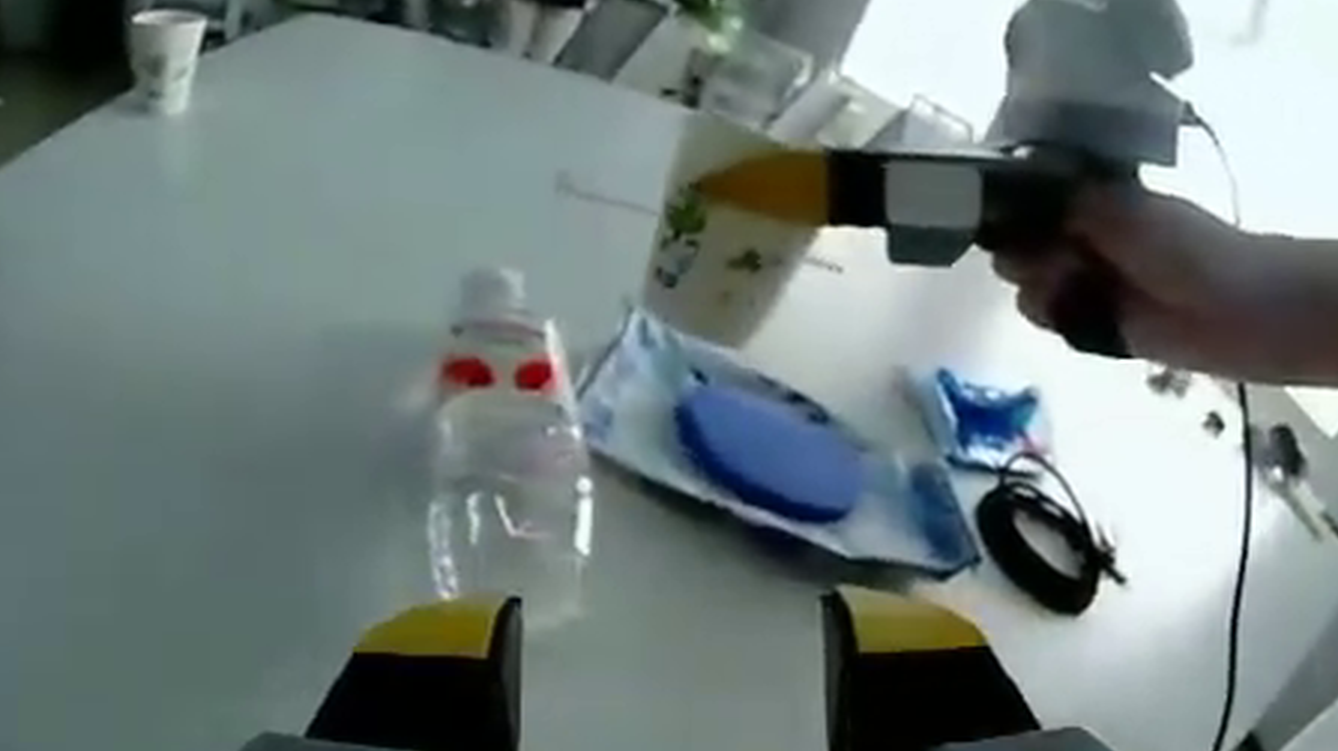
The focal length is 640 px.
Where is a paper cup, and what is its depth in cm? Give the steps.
Position in the image: (722, 264)
Edges: (664, 211), (802, 260)
Size in pixels = √((802 - 664)² + (260 - 211)²) = 146 px
Real size ≈ 5.6 cm
Distance from the camera = focal length · real size / size in pixels = 640 · 5.6 / 146 = 24.5 cm
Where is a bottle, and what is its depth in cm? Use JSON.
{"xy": [510, 507], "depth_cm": 18.5}
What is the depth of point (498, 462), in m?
0.191
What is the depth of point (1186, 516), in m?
0.474
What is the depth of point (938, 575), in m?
0.262
